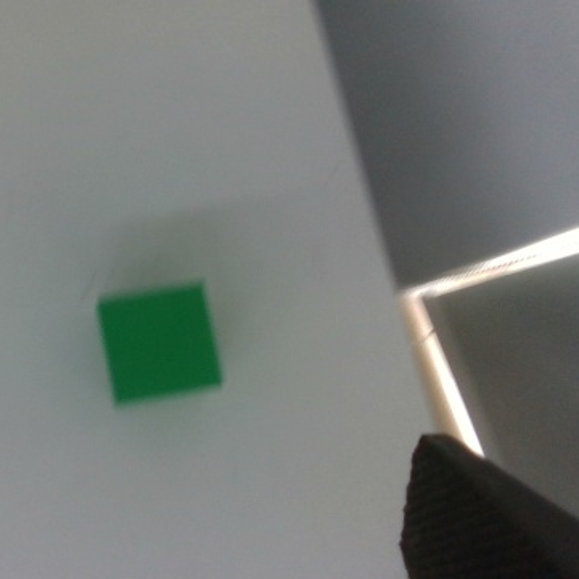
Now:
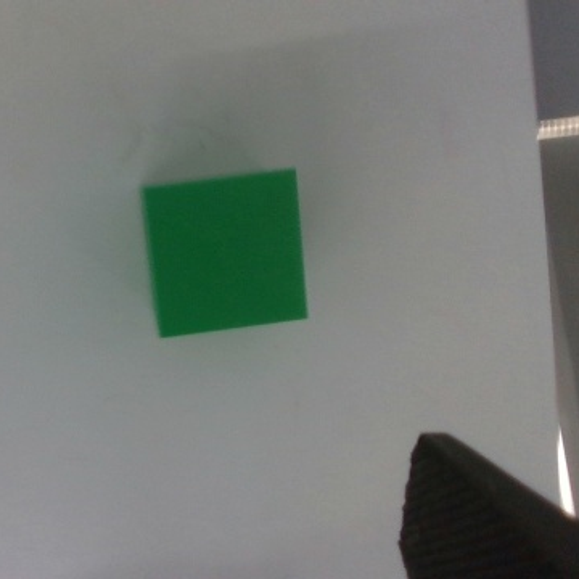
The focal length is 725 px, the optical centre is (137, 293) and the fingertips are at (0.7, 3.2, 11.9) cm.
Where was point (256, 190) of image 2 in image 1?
[179, 300]
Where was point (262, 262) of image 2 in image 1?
[186, 346]
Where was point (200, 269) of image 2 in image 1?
[141, 353]
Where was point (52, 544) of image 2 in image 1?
out of view
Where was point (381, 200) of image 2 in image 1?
[277, 311]
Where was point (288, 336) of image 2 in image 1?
[214, 406]
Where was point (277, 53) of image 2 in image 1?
[188, 216]
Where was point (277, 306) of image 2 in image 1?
[200, 375]
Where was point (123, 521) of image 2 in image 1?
out of view
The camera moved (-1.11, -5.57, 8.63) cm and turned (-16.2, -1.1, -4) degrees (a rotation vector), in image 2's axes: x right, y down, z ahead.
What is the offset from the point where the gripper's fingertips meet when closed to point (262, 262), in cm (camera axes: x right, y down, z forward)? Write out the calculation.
Match in image 1: (186, 346)
Lens distortion: small
Corrected for the turn = (186, 346) rotated by (16.2, 1.1, 4) degrees = (205, 143)
Shift in y = 143 - 262 = -119 px
Pixels from centre = 143 - 293 = -150 px
Depth = (focal length · move down - pixels from centre · move ahead) / shift = (725 · (-5.57) - (-150) · 8.63) / (-119) = (-4038.25 - (-1294.5)) / (-119) = -2743.75 / (-119) = 23.1 cm
Right of the camera = (x - centre x) · depth / focal length = (262 - 137) · 23.1 / 725 = 4.0 cm
Down from the camera = (y - centre y) · depth / focal length = (262 - 293) · 23.1 / 725 = -1.0 cm
From the fingertips = (right, down, depth) - fingertips = (4.0, -1.0, 23.1) - (0.7, 3.2, 11.9) = (3.3, -4.2, 11.2) cm
Between the fingers? no
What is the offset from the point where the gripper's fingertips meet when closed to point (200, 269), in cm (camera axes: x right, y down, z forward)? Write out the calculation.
Match in image 1: (141, 353)
Lens distortion: small
Corrected for the turn = (141, 353) rotated by (16.2, 1.1, 4) degrees = (158, 147)
Shift in y = 147 - 269 = -122 px
Pixels from centre = 147 - 293 = -146 px
Depth = (focal length · move down - pixels from centre · move ahead) / shift = (725 · (-5.57) - (-146) · 8.63) / (-122) = (-4038.25 - (-1259.98)) / (-122) = -2778.27 / (-122) = 22.8 cm
Right of the camera = (x - centre x) · depth / focal length = (200 - 137) · 22.8 / 725 = 2.0 cm
Down from the camera = (y - centre y) · depth / focal length = (269 - 293) · 22.8 / 725 = -0.8 cm
From the fingertips = (right, down, depth) - fingertips = (2.0, -0.8, 22.8) - (0.7, 3.2, 11.9) = (1.3, -4.0, 10.9) cm
Between the fingers? no
